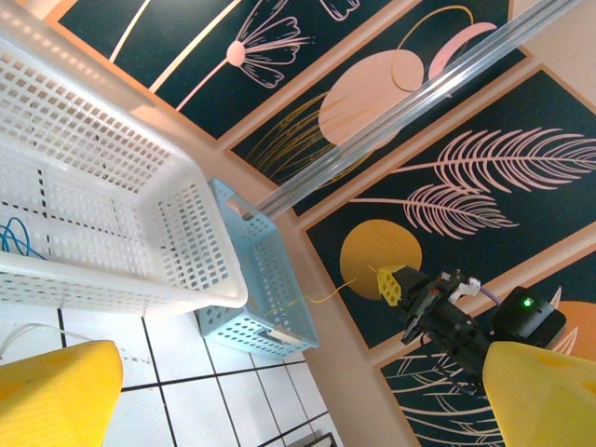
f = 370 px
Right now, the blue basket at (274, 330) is 43.5 centimetres from the gripper tips.
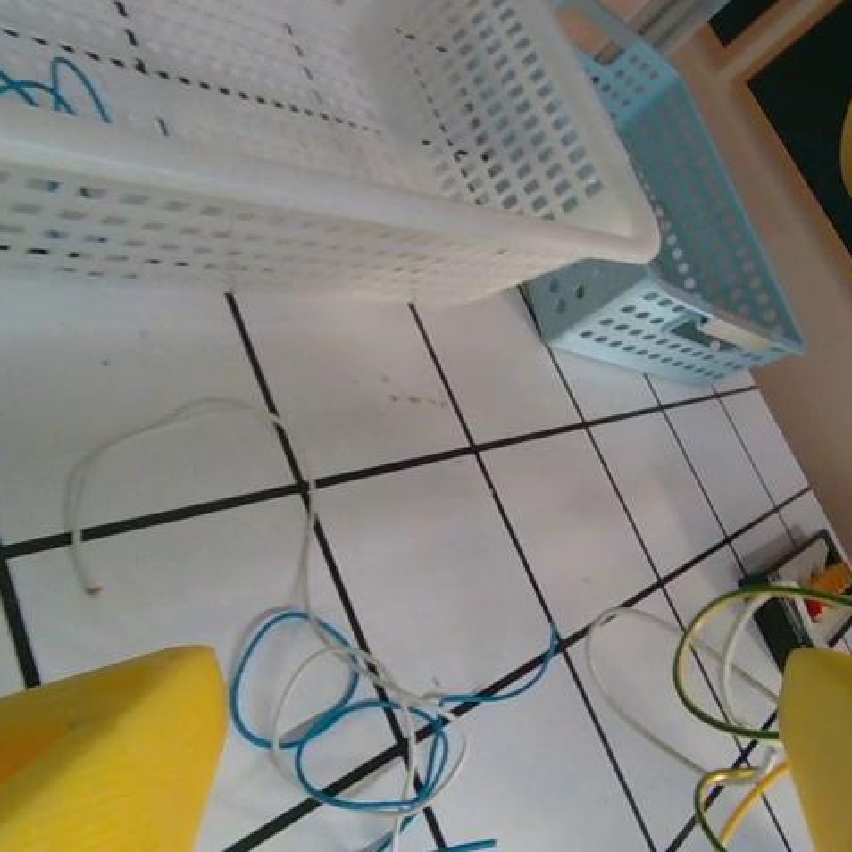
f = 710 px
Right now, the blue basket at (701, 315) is 34.9 centimetres from the gripper tips.
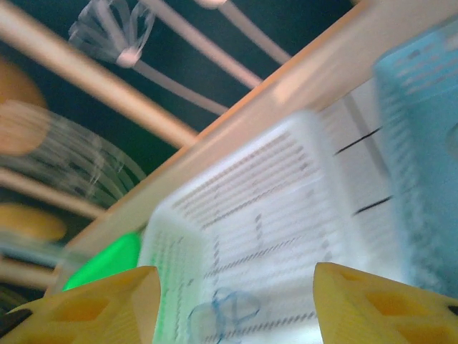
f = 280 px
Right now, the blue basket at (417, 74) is 33.7 centimetres from the gripper tips.
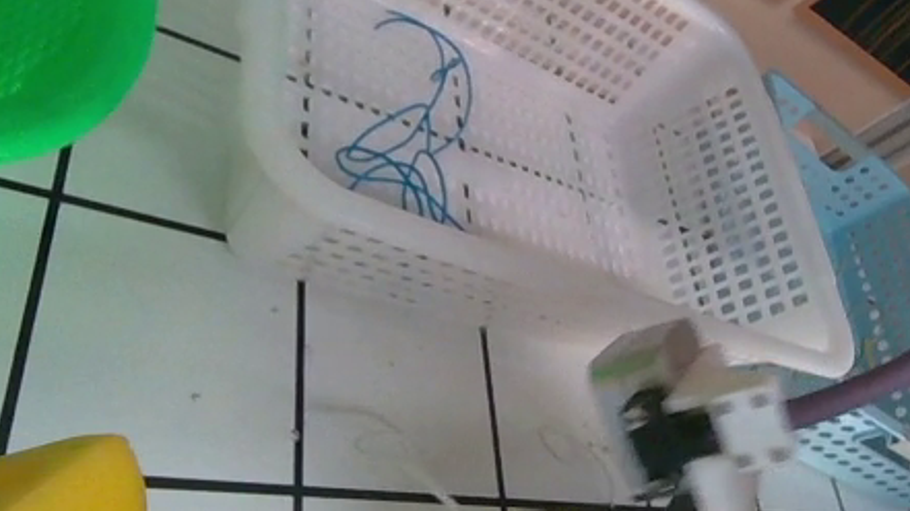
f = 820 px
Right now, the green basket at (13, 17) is 28.4 centimetres from the gripper tips.
